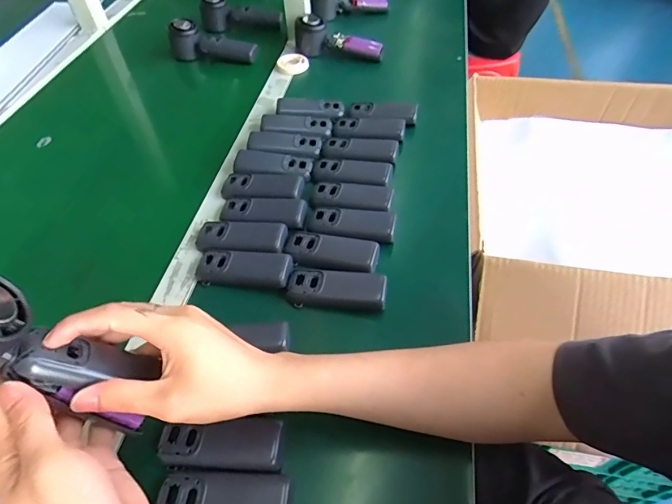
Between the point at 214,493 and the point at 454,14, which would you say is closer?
the point at 214,493

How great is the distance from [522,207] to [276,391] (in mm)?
827

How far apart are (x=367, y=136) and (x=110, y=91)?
0.648 meters

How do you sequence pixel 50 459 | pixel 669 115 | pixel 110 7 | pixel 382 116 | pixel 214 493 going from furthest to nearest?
pixel 110 7 → pixel 669 115 → pixel 382 116 → pixel 214 493 → pixel 50 459

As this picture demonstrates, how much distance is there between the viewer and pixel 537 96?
77.7 cm

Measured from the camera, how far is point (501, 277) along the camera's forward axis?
1.645ft

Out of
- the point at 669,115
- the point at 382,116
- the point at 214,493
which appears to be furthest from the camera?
the point at 669,115

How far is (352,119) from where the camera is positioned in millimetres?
646

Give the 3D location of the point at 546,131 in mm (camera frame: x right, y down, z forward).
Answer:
(393, -225, 812)

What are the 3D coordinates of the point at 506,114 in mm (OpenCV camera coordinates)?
(319, -257, 815)

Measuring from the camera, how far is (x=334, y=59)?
79.4cm

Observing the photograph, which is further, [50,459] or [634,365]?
[634,365]

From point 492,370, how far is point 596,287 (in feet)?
0.747

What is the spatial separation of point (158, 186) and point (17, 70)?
31.2 centimetres

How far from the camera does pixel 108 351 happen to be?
32.7 centimetres

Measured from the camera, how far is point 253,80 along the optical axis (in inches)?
31.62

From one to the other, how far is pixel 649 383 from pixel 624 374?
0.051 feet

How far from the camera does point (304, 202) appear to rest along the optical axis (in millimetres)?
534

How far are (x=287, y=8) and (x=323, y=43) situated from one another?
0.371 ft

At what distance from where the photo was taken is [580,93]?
760mm

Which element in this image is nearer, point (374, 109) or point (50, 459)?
point (50, 459)

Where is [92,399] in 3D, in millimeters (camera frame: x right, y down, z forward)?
(-159, 97, 285)

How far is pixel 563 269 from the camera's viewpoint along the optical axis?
0.495 m
